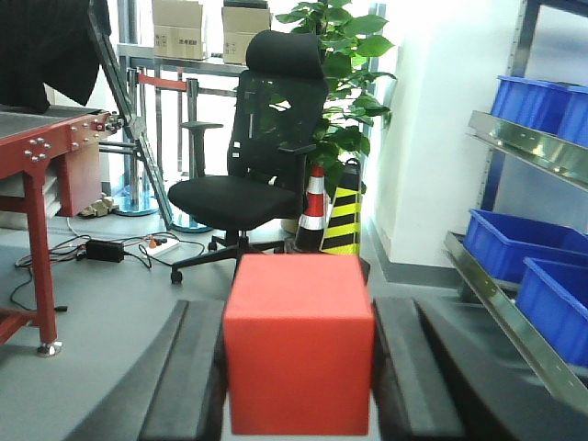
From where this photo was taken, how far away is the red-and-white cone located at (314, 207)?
The red-and-white cone located at (314, 207) sits about 98.4 in away.
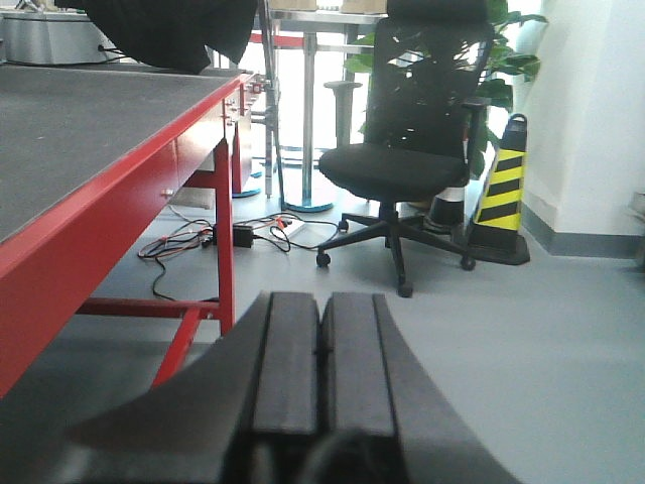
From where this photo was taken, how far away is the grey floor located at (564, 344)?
The grey floor located at (564, 344) sits about 63.0 in away.
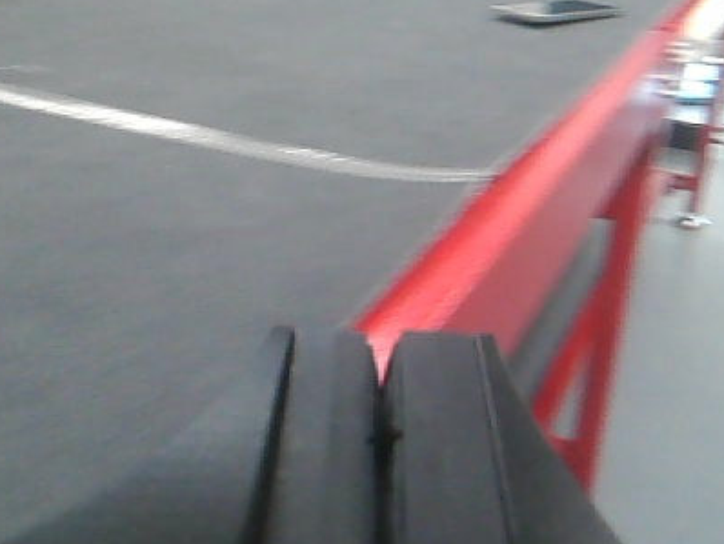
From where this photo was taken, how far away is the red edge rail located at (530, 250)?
The red edge rail located at (530, 250) sits about 21.7 in away.
